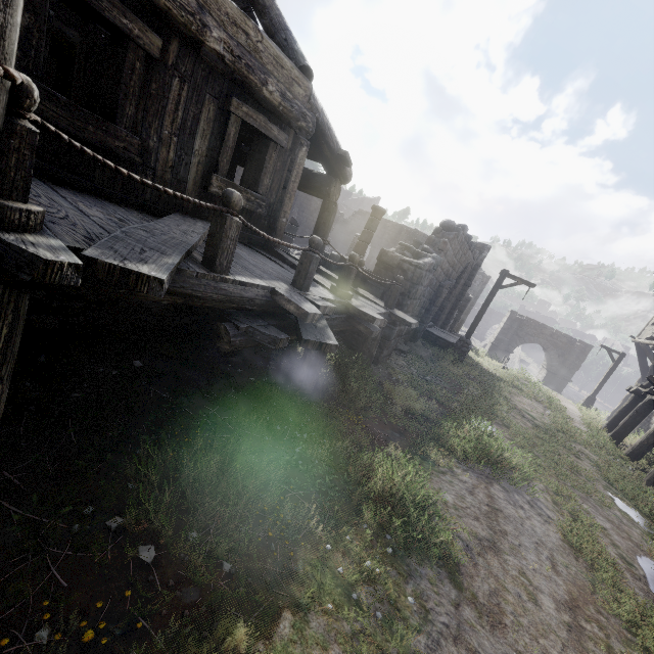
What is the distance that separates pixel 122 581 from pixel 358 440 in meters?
3.68

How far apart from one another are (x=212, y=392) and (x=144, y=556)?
2.62m

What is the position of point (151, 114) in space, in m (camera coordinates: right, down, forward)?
(-2.25, -2.73, 4.20)

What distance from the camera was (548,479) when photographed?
673 cm

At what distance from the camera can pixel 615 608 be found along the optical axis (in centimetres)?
400

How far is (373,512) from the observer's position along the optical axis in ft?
13.1

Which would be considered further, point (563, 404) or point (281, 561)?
point (563, 404)

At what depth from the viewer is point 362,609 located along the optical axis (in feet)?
9.18

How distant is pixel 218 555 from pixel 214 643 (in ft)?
2.08

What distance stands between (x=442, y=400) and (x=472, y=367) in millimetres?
7946

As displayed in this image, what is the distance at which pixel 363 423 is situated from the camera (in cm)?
610

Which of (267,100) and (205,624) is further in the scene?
(267,100)

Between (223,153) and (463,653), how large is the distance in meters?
6.55

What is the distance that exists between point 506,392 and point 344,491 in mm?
10800

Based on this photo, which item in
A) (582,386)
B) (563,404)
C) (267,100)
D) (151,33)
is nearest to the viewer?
(151,33)

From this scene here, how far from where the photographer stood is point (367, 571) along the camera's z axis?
315cm

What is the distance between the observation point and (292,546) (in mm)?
3178

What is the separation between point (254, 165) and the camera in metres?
5.90

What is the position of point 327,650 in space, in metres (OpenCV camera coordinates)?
(0.00, 2.40, 2.42)

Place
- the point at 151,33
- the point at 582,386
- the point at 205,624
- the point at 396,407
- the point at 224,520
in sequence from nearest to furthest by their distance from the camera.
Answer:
1. the point at 205,624
2. the point at 224,520
3. the point at 151,33
4. the point at 396,407
5. the point at 582,386

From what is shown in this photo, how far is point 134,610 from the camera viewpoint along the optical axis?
2273 millimetres

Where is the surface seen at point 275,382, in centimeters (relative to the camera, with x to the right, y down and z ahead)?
(-95, 103, 602)

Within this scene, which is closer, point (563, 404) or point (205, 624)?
point (205, 624)
